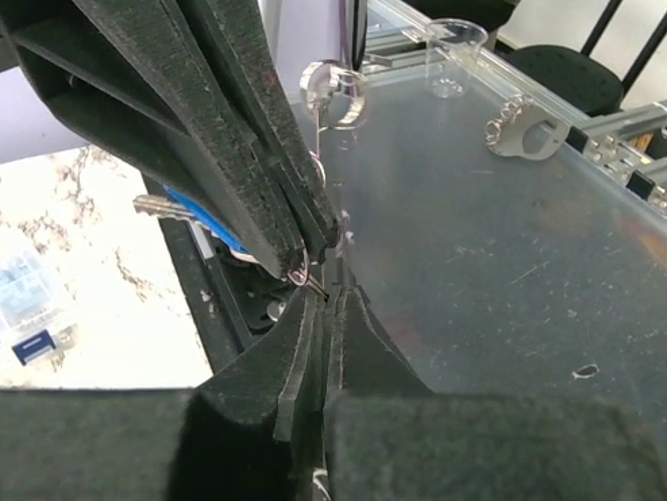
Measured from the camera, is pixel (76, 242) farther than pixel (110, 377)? Yes
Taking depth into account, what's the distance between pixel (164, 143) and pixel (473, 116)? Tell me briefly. A straight line from pixel (164, 143) to pixel (473, 116) would be 27.5 inches long.
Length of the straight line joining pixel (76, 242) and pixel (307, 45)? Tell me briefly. Taking depth into account, pixel (76, 242) and pixel (307, 45) are 16.1 inches apart.
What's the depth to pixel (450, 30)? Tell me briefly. Pixel (450, 30) sits 34.5 inches from the camera.
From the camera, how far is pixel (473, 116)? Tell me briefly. From the viewpoint of this photo, pixel (473, 116) is 29.9 inches away.
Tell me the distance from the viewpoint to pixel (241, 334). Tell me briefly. Seen from the camera, pixel (241, 334) lies at a depth of 18.9 inches.
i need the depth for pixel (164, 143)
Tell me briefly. The distance between the lens and pixel (164, 143) is 5.1 inches.
